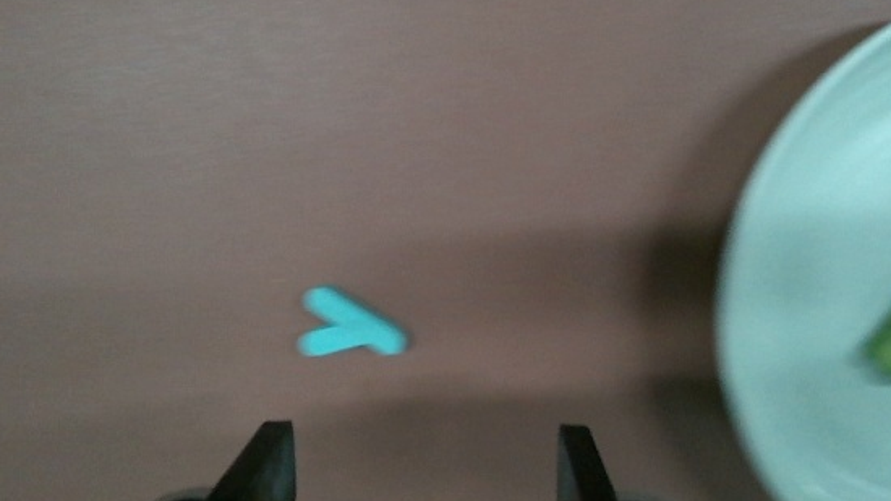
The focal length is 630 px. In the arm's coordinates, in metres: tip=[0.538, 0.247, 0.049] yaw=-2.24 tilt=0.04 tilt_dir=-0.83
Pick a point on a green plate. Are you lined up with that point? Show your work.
Green plate: pixel (823, 321)
Spot straight below the gripper: (437, 383)
Error right in the image ≈ 0.132 m
Error up in the image ≈ 0.022 m
Image right, in the arm's axes = (cos(yaw), sin(yaw)) = (cos(-2.24), sin(-2.24)) = (-0.620, -0.784)
Image up, in the arm's axes = (-sin(yaw), cos(yaw)) = (0.784, -0.620)
Move = error right * image right + error up * image up = 0.132 * (-0.620, -0.784) + 0.022 * (0.784, -0.620) = (-0.065, -0.117) m
Target = tip + move = (0.538, 0.247) + (-0.065, -0.117) = (0.473, 0.130) m
Length of the move = sqrt((-0.065)^2 + (-0.117)^2) = 0.134 m
Lined up (within 0.02 m)? 0.134 >= 0.02, so no
